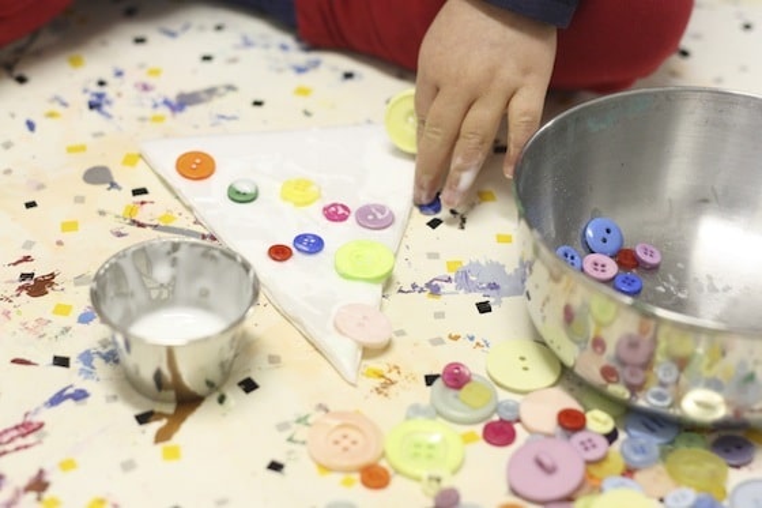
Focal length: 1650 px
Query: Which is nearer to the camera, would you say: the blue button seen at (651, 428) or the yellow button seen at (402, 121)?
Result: The blue button
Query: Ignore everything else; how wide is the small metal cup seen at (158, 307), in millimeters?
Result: 60 mm
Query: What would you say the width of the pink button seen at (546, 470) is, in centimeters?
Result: 3 cm
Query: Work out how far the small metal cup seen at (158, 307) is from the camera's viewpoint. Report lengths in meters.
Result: 0.61 m
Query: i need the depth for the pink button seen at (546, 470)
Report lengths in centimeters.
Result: 57 cm
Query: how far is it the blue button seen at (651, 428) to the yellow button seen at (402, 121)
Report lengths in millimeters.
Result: 192 mm
